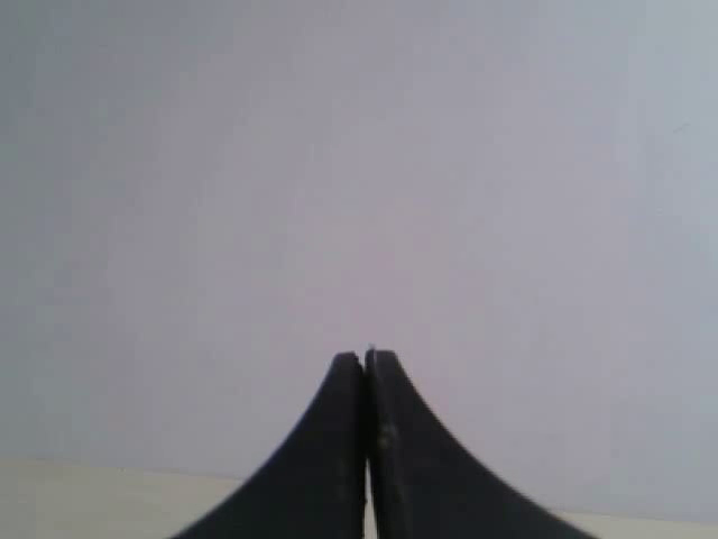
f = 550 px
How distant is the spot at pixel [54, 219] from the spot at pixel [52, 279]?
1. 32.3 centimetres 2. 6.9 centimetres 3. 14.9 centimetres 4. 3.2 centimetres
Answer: 2
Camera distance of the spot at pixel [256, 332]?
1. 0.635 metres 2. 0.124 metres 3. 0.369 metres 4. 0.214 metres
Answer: 1
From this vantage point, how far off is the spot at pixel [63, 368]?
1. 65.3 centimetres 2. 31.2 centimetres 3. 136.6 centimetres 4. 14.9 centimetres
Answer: 1
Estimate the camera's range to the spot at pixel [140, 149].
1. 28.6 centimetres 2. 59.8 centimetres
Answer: 2
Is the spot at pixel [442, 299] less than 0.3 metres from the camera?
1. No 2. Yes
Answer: 1
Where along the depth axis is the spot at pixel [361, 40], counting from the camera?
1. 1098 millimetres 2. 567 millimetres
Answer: 2
